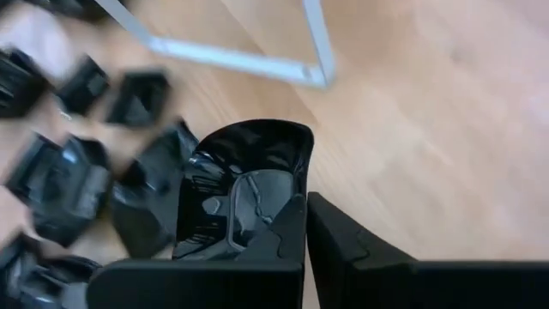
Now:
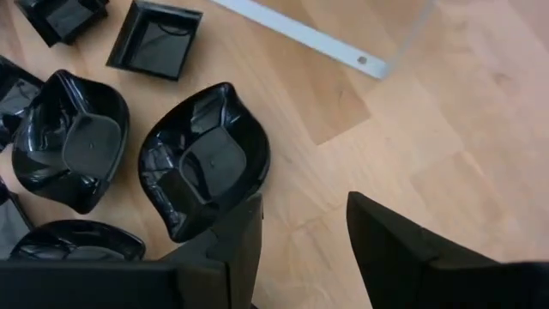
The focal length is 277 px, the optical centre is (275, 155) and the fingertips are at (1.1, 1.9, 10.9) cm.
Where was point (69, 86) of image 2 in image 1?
[76, 146]
